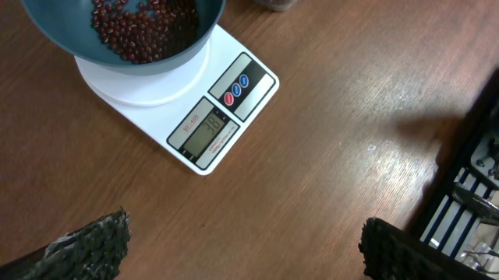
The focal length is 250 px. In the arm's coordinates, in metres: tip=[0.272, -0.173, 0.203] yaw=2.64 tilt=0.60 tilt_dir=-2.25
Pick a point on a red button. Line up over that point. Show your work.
Red button: pixel (228, 97)
Going straight down, the gripper lands at: (227, 192)
Offset right in the image ≈ -0.002 m
Offset up in the image ≈ 0.111 m
Image right, in the arm's axes = (cos(yaw), sin(yaw)) = (cos(2.64), sin(2.64)) = (-0.877, 0.481)
Image up, in the arm's axes = (-sin(yaw), cos(yaw)) = (-0.481, -0.877)
Move = offset right × image right + offset up × image up = -0.002 × (-0.877, 0.481) + 0.111 × (-0.481, -0.877) = (-0.052, -0.098) m
New position = tip + move = (0.272, -0.173) + (-0.052, -0.098) = (0.220, -0.271) m
Length of the move = √((-0.052)² + (-0.098)²) = 0.111 m
Lined up already (within 0.02 m)? 0.111 ≥ 0.02, so no
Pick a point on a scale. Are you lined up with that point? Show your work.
Scale: pixel (195, 104)
Going straight down, the gripper lands at: (227, 192)
Offset right in the image ≈ -0.039 m
Offset up in the image ≈ 0.101 m
Image right, in the arm's axes = (cos(yaw), sin(yaw)) = (cos(2.64), sin(2.64)) = (-0.877, 0.481)
Image up, in the arm's axes = (-sin(yaw), cos(yaw)) = (-0.481, -0.877)
Move = offset right × image right + offset up × image up = -0.039 × (-0.877, 0.481) + 0.101 × (-0.481, -0.877) = (-0.014, -0.107) m
New position = tip + move = (0.272, -0.173) + (-0.014, -0.107) = (0.258, -0.280) m
Length of the move = √((-0.014)² + (-0.107)²) = 0.108 m
Lined up (within 0.02 m)? 0.108 ≥ 0.02, so no
